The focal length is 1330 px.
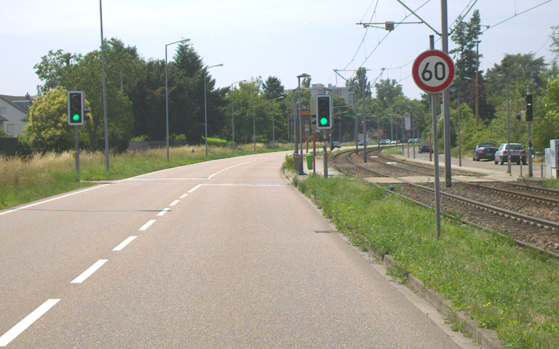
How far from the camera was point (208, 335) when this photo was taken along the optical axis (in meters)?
10.2

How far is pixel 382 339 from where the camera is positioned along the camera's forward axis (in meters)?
10.0

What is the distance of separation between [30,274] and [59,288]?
157cm

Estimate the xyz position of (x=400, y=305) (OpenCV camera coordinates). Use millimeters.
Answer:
(1099, 1182, 12085)

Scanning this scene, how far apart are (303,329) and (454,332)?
46.6 inches

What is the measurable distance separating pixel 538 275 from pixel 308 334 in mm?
3744

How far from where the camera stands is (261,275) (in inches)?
585

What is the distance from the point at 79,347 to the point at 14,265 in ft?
21.5

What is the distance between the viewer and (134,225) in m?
23.3

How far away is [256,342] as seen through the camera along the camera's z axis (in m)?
9.89

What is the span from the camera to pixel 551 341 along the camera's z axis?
8.81m

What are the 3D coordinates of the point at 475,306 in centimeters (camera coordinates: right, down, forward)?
(162, 109, 1099)

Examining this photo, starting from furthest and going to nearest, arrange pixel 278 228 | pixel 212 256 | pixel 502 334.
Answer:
pixel 278 228
pixel 212 256
pixel 502 334

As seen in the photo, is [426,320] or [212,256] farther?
[212,256]

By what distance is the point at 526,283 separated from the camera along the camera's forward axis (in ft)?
39.9

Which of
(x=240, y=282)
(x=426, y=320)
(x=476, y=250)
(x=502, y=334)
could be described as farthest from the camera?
(x=476, y=250)

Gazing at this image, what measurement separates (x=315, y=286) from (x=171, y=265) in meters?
2.78

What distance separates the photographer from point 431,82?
1823 centimetres

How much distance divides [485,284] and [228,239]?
9.28 metres

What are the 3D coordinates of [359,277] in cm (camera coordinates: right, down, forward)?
(88, 113, 1470)

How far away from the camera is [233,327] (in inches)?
423

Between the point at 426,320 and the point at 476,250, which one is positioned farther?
the point at 476,250

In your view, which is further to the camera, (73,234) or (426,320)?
(73,234)
